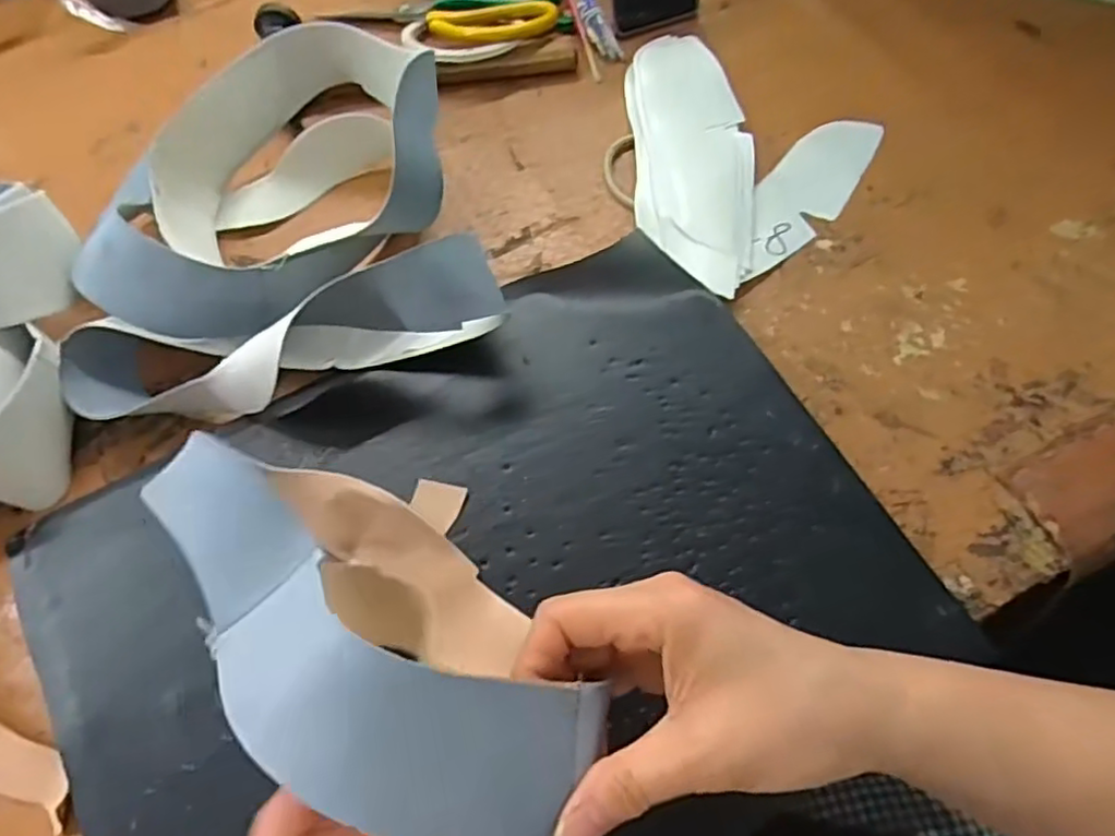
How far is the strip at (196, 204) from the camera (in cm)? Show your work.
Endpoints: (73, 282), (498, 285)
Actual size ≈ 25.7 cm
Size in pixels = √((498 - 73)² + (285 - 282)²) = 425 px
Focal length ≈ 710 px
Distance = focal length × actual size / size in pixels = 710 × 25.7 / 425 = 42.9 cm
